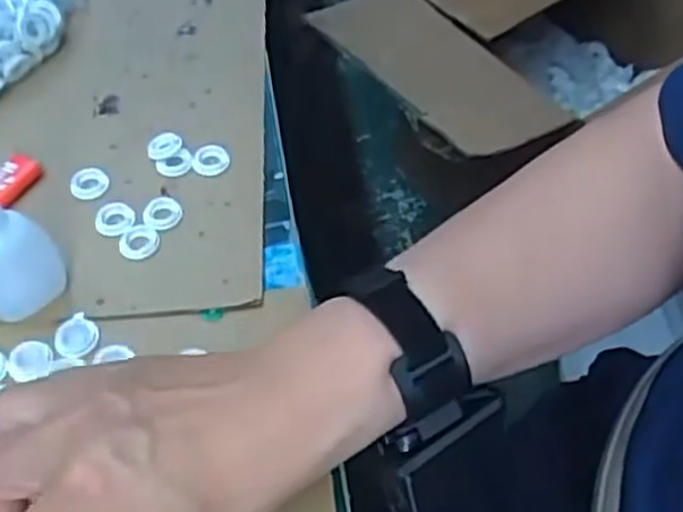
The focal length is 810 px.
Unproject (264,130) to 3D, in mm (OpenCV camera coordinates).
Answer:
(-51, -84, 539)

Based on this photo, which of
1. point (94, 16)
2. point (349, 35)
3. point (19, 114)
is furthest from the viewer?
point (349, 35)

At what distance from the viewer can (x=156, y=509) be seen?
31.8cm

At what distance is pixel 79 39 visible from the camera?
58.9cm

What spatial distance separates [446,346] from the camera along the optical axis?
35.8cm

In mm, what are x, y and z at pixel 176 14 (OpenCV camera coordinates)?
(-125, -182, 607)

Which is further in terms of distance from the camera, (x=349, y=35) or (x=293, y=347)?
(x=349, y=35)

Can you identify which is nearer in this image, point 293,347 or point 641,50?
point 293,347

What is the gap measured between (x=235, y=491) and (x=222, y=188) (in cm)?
22.1

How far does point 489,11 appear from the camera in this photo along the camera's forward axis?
106.2 centimetres

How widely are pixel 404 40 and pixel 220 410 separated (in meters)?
0.750

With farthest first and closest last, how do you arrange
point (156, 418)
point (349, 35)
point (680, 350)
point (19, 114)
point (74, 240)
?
point (349, 35)
point (19, 114)
point (74, 240)
point (680, 350)
point (156, 418)

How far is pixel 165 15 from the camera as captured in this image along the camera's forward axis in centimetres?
60.5

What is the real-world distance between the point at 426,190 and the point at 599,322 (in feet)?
3.404

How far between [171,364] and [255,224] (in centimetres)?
14.6

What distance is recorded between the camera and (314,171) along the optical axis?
1.453 meters

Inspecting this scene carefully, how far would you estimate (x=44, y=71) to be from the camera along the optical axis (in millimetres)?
573

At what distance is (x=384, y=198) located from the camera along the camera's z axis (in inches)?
55.95

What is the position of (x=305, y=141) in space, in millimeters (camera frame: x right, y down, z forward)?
(-66, -210, 1474)

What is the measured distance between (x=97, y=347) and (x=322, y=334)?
0.482 ft

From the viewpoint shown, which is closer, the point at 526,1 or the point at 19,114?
the point at 19,114

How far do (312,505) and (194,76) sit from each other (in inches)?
12.40

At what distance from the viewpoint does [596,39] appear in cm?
132.8
